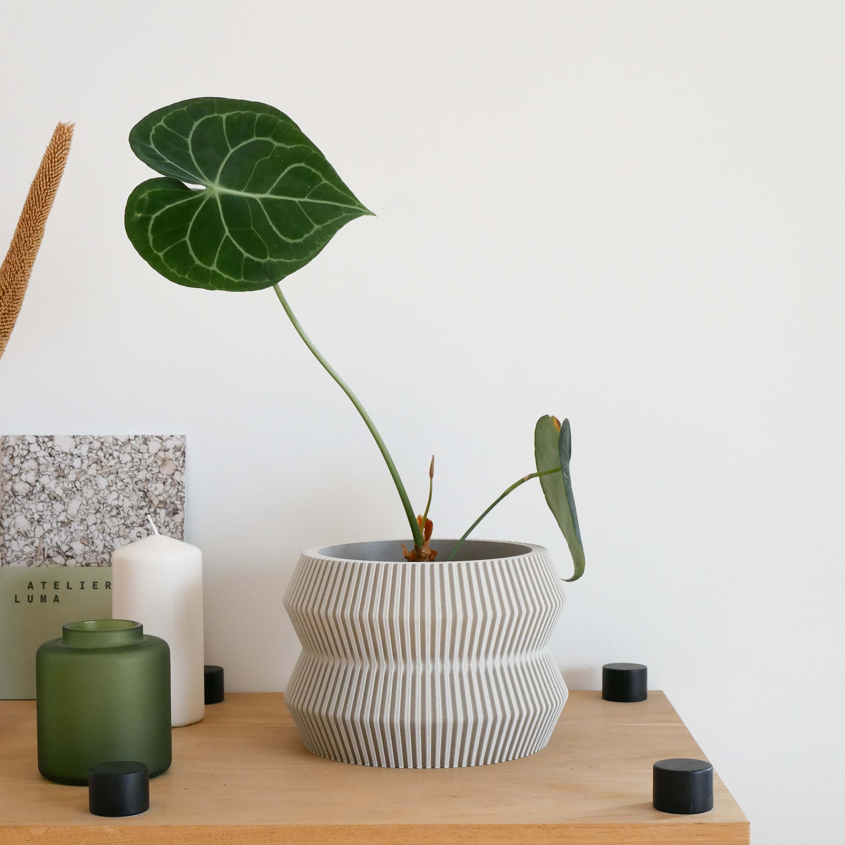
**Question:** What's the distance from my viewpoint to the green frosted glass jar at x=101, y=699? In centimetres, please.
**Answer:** 88.7 centimetres.

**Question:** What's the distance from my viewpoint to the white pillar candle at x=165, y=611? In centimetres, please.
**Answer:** 102.3 centimetres.

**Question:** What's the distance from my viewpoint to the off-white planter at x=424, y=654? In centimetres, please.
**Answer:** 91.3 centimetres.

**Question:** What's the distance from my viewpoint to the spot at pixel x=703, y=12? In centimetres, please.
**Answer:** 114.3 centimetres.

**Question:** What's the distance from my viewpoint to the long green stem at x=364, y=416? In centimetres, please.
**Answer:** 94.6 centimetres.

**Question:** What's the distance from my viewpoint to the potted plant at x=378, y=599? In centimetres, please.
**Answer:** 90.9 centimetres.

